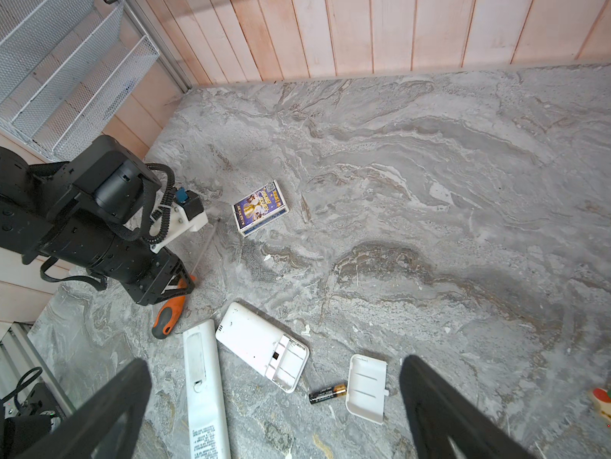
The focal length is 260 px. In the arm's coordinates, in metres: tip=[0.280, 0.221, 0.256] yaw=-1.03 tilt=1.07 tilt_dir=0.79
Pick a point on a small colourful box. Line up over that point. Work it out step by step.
Small colourful box: pixel (262, 206)
Where the gripper would land: (357, 386)
Error right in the picture ≈ -0.108 m
Error up in the picture ≈ 0.242 m
Picture right, in the arm's axes = (cos(yaw), sin(yaw)) = (cos(-1.03), sin(-1.03)) = (0.515, -0.857)
Picture up, in the arm's axes = (-sin(yaw), cos(yaw)) = (0.857, 0.515)
Move = error right · picture right + error up · picture up = -0.108 · (0.515, -0.857) + 0.242 · (0.857, 0.515) = (0.152, 0.217) m
New position = tip + move = (0.280, 0.221) + (0.152, 0.217) = (0.432, 0.438) m
Distance to move = √(0.152² + 0.217²) = 0.265 m
Lined up to begin with (within 0.02 m)? 0.265 ≥ 0.02, so no
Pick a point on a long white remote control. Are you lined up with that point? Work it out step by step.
Long white remote control: pixel (206, 408)
Where the gripper would land: (357, 386)
Error right in the picture ≈ -0.183 m
Error up in the picture ≈ -0.021 m
Picture right, in the arm's axes = (cos(yaw), sin(yaw)) = (cos(-1.03), sin(-1.03)) = (0.515, -0.857)
Picture up, in the arm's axes = (-sin(yaw), cos(yaw)) = (0.857, 0.515)
Move = error right · picture right + error up · picture up = -0.183 · (0.515, -0.857) + (-0.021) · (0.857, 0.515) = (-0.112, 0.146) m
New position = tip + move = (0.280, 0.221) + (-0.112, 0.146) = (0.168, 0.367) m
Distance to move = √((-0.112)² + 0.146²) = 0.184 m
Lined up (within 0.02 m)? 0.184 ≥ 0.02, so no
